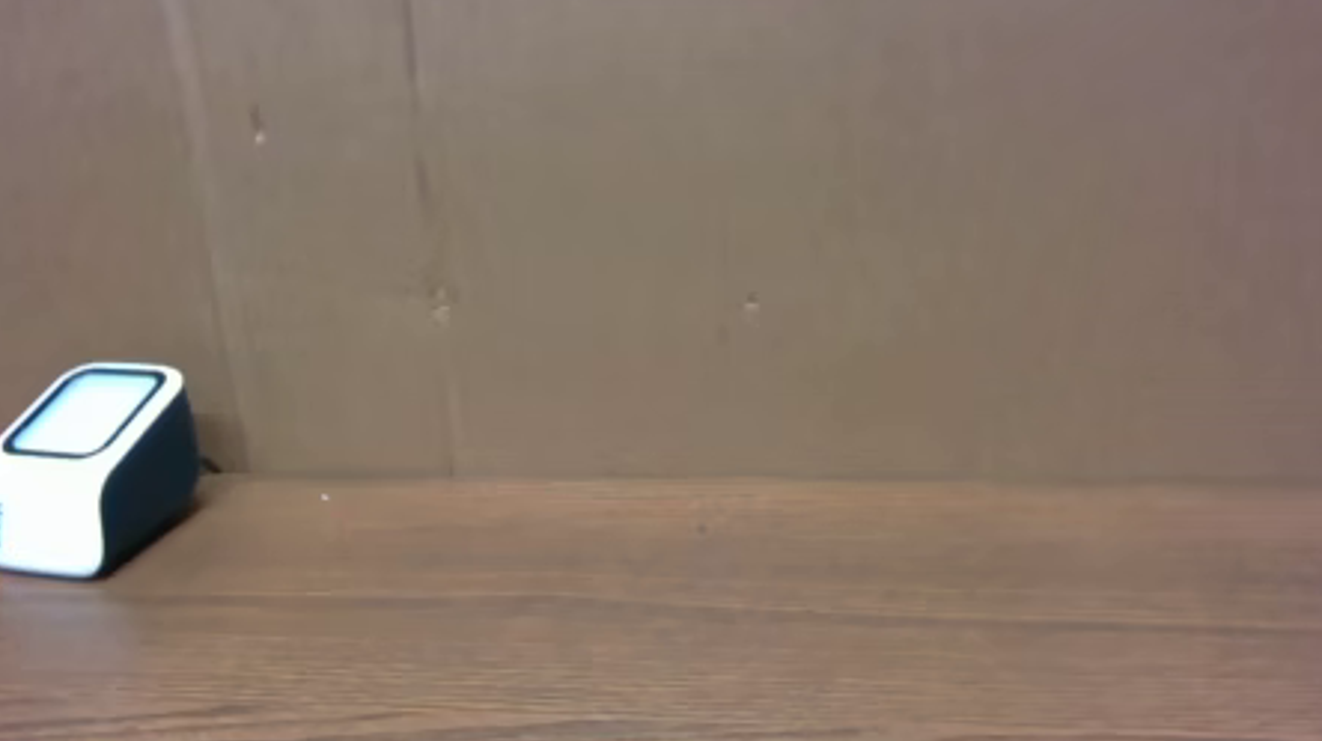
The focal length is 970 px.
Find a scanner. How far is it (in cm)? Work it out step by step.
Pixel: (81, 468)
Opposite edges: (28, 411), (152, 540)
Size in pixels = sqrt((152 - 28)^2 + (540 - 411)^2) = 179 px
Actual size ≈ 10.4 cm
Depth = focal length * actual size / size in pixels = 970 * 10.4 / 179 = 56.4 cm
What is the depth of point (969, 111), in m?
0.530
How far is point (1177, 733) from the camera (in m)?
0.388
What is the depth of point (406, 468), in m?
0.662
